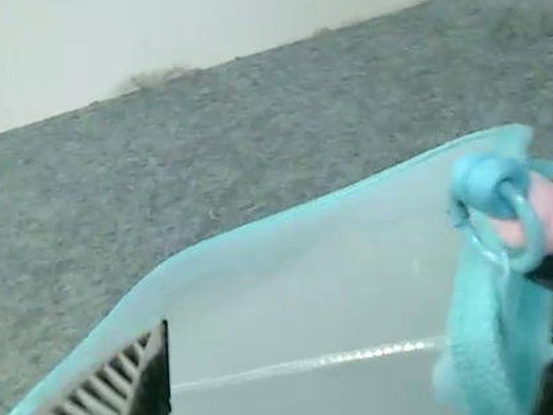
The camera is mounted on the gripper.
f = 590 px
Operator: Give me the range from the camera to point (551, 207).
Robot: The camera is 4.7 in from point (551, 207).
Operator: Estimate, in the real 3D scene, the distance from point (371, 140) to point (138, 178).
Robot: Straight line: 5.6 in.
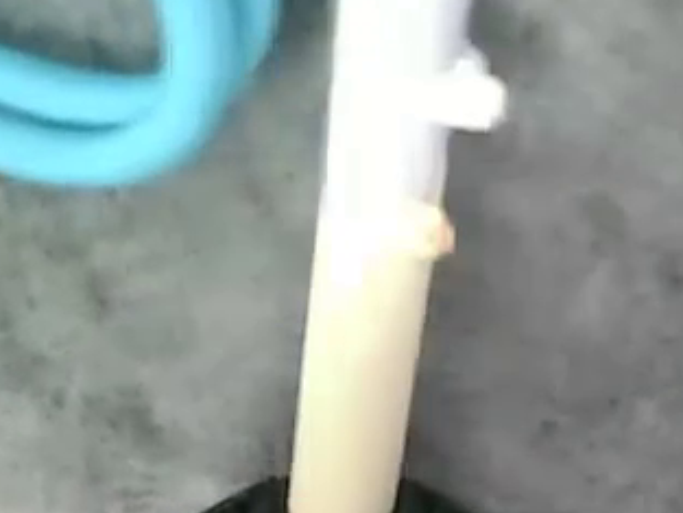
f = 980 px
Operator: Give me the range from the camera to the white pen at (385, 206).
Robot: The camera is 3.7 in from the white pen at (385, 206).
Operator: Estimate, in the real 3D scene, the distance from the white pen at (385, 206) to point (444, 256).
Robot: Straight line: 0.7 in.
